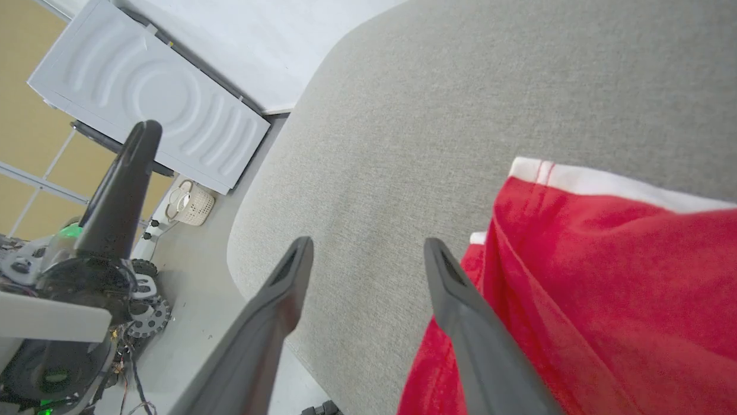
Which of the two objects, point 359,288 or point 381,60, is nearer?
point 359,288

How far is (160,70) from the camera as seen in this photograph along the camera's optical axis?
3.989 ft

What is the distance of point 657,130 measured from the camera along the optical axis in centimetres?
14.6

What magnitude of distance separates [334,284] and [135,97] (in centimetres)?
143.0

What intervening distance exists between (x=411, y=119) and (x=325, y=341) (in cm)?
21.3

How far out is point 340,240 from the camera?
0.28 m

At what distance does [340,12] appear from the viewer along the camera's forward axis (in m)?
0.69

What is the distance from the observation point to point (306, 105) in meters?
0.50

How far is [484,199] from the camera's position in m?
0.19

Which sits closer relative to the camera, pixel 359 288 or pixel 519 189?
pixel 519 189

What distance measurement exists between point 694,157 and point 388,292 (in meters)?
0.19

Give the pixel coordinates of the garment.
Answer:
(614, 281)

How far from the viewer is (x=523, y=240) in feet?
0.43

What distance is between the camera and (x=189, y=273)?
1.55 m

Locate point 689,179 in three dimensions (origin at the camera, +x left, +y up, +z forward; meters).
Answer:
(-0.149, 0.013, 0.128)

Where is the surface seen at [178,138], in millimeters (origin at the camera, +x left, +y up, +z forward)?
(877, 316, 1331)

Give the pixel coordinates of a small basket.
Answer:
(193, 206)

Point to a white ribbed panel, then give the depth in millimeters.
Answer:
(151, 107), 1239 millimeters

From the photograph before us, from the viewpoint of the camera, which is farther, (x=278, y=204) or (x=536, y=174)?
(x=278, y=204)

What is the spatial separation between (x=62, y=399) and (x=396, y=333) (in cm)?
21.4
